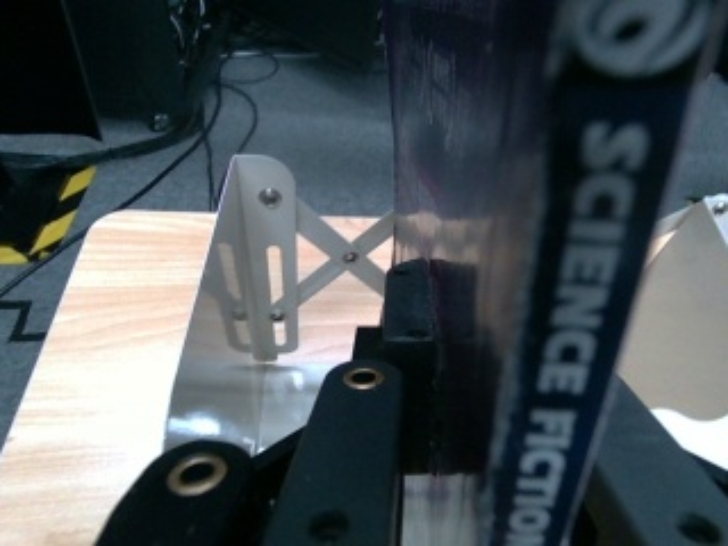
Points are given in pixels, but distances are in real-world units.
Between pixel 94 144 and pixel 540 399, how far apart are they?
1547 mm

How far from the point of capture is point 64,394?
0.309 metres

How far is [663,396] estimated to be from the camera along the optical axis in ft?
0.869

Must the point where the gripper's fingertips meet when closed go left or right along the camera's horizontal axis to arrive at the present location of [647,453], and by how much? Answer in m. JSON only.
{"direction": "right", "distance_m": 0.018}

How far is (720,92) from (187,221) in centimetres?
239.1

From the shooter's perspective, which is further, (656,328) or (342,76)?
(342,76)

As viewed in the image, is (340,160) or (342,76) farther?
(342,76)

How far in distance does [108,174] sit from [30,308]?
42.0 centimetres

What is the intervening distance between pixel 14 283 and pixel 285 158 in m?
0.703

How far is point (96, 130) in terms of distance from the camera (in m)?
1.187

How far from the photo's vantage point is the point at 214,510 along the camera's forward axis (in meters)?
0.055

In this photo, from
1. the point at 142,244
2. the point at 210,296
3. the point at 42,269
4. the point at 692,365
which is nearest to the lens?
the point at 210,296

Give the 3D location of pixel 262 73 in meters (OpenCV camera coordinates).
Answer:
(-0.335, -0.666, 1.672)

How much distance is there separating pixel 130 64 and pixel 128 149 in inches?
8.38

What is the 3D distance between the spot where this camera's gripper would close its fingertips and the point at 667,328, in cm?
21.8

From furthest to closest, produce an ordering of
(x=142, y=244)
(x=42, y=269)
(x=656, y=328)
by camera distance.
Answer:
(x=42, y=269)
(x=142, y=244)
(x=656, y=328)

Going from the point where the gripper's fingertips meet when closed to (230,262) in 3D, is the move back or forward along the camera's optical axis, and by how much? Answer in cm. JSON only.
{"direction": "forward", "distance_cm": 10.0}

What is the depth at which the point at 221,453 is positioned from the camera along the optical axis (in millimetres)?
64

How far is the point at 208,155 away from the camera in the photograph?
4.559ft

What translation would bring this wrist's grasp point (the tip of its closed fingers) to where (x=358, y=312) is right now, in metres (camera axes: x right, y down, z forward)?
(-0.021, 0.021, 0.248)

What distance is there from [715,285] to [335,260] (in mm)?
191

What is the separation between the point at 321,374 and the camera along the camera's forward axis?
32.9cm

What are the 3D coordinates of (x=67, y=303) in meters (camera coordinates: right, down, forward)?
(-0.201, 0.021, 0.348)

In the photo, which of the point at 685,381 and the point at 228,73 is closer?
the point at 685,381

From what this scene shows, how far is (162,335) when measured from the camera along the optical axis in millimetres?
339

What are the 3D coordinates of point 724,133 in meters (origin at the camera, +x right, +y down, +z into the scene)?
(1.372, -0.533, 1.779)

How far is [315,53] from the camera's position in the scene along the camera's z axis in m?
1.781
